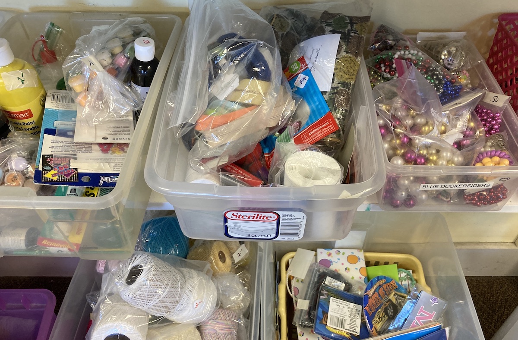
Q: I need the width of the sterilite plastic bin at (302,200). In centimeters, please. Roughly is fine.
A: Around 28 cm across.
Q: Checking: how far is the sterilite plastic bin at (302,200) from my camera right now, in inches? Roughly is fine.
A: Estimated at 24 in.
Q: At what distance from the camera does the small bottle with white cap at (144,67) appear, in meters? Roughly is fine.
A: It's roughly 0.71 m from the lens.
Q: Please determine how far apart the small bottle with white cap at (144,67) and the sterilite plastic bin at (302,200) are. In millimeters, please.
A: approx 285 mm
